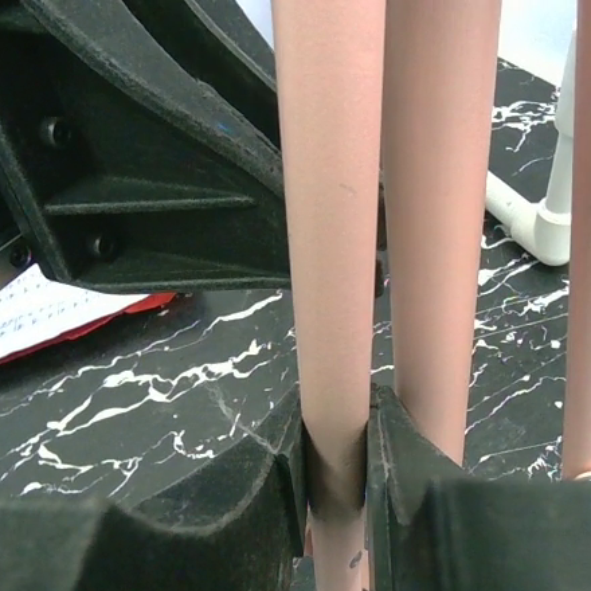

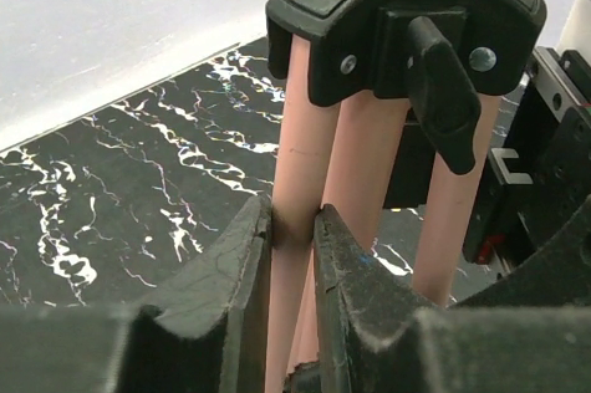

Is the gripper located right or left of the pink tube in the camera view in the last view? left
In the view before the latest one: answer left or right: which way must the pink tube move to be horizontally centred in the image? left
